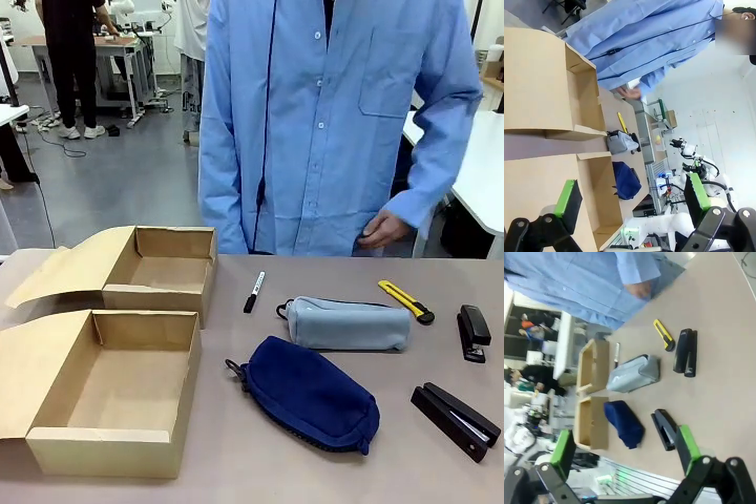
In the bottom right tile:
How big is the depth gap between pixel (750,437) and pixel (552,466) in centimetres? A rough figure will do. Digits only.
21
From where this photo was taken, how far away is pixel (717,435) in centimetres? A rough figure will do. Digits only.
38
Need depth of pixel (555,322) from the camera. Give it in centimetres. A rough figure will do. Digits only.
505
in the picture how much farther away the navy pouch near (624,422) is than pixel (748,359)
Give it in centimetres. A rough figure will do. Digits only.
26
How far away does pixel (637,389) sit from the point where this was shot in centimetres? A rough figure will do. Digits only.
67
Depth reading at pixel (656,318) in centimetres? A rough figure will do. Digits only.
62
